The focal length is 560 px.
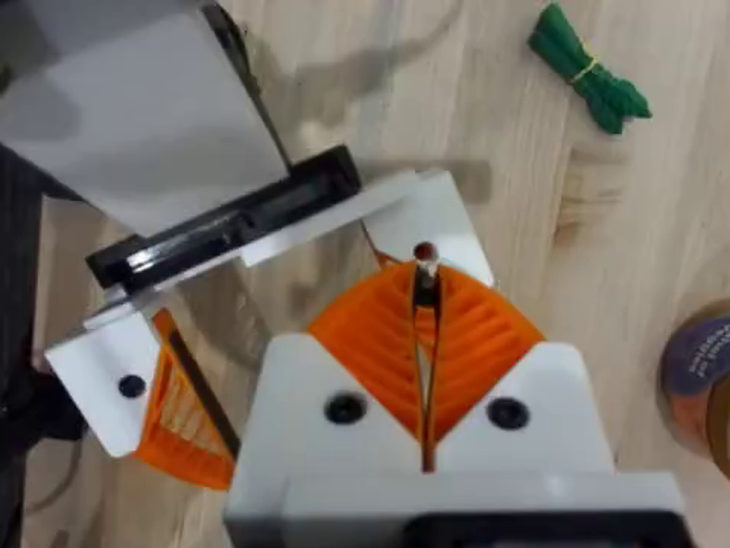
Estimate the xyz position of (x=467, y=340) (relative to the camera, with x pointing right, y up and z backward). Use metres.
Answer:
(0.027, -0.017, -0.144)

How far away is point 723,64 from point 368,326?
40.5 centimetres

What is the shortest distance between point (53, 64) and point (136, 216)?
0.066m

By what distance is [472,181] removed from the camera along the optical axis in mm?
402

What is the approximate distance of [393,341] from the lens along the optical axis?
0.460 feet

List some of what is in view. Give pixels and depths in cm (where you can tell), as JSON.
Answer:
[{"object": "screw", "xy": [426, 270]}, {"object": "worktop", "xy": [555, 168], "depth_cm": 40.3}]

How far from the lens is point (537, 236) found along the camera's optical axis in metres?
0.412

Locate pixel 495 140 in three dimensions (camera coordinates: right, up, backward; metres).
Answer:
(0.095, 0.097, -0.398)

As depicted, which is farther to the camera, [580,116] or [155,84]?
[580,116]

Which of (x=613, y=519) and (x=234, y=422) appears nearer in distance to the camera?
(x=613, y=519)

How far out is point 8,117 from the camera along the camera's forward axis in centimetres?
12.6

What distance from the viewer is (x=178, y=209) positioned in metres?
0.188

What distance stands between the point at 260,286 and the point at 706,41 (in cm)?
37.6

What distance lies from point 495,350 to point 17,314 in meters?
1.350

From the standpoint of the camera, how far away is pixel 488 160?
1.313ft

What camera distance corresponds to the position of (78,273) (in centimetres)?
40.0

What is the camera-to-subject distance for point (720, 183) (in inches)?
16.20
